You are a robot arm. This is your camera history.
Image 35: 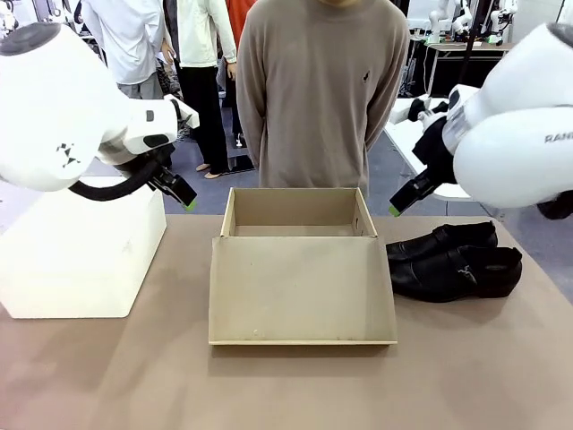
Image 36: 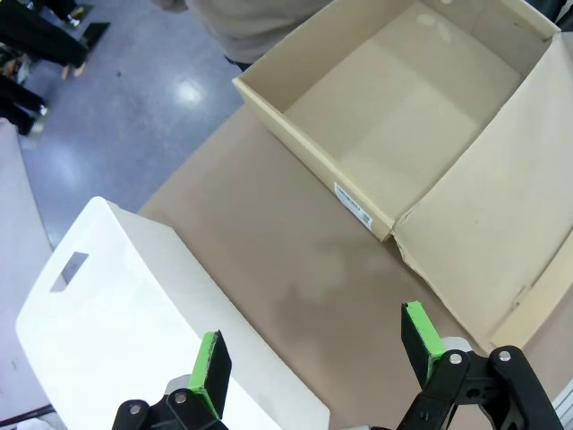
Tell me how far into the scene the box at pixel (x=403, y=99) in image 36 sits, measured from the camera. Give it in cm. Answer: 38.4 centimeters
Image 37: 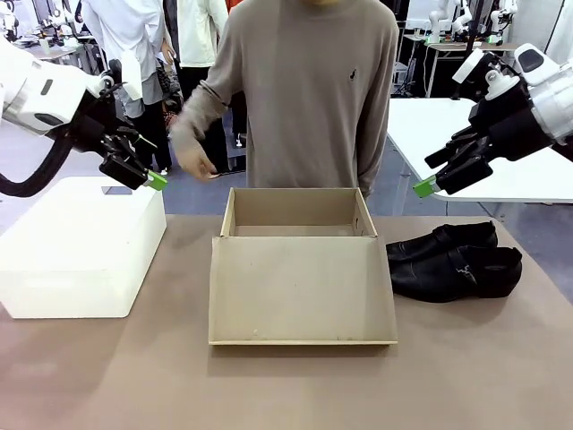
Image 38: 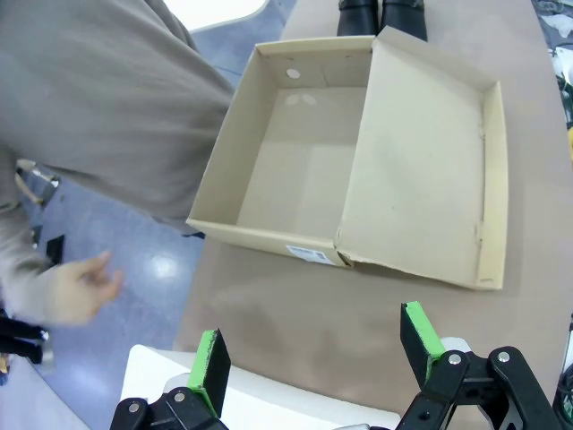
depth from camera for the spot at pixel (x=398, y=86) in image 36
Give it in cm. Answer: 38.8 centimeters
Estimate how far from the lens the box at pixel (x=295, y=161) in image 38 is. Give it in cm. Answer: 54.5 centimeters
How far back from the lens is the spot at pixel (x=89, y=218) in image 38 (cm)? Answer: 226.0 centimeters
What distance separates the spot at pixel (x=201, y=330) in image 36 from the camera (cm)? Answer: 26.5 centimeters
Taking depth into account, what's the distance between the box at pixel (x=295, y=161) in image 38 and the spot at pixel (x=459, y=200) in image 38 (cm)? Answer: 27.3 centimeters
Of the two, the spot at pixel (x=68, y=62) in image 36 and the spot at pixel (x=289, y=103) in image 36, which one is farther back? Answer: the spot at pixel (x=68, y=62) in image 36
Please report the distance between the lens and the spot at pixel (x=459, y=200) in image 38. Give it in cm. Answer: 39.9 centimeters
